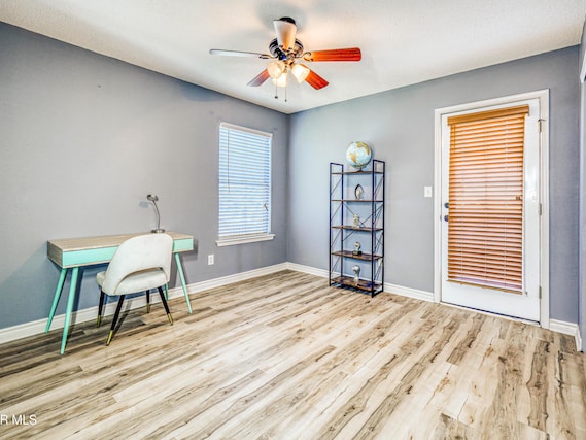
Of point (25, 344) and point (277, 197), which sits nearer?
point (25, 344)

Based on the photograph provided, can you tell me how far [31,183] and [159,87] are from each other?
1532 mm

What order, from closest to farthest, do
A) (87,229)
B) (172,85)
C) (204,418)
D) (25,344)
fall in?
(204,418) → (25,344) → (87,229) → (172,85)

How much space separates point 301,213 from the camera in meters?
4.59

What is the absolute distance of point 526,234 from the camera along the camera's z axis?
8.97 ft

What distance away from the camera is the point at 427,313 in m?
2.98

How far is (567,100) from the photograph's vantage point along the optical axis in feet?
8.35

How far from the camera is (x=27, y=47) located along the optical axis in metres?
2.45

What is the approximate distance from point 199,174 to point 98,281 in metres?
1.61

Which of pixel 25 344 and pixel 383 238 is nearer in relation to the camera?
pixel 25 344

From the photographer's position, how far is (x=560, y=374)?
6.35 ft

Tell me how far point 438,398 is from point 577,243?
6.33 ft

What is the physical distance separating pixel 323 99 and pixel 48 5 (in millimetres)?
2827

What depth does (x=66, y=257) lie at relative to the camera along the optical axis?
2214 millimetres

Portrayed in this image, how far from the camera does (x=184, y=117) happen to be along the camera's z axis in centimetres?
346

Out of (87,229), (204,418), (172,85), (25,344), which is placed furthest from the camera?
(172,85)

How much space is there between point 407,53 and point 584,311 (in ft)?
8.13

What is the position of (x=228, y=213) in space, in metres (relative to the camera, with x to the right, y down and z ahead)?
(-0.86, -0.08, 3.98)

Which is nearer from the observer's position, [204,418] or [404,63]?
[204,418]

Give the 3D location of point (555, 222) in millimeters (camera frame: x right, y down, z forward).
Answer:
(2288, 18, 2607)

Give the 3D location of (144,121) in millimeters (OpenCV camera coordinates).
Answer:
(-1543, -1029, 3137)

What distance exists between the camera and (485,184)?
9.59ft

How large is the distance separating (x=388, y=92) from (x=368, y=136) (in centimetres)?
55
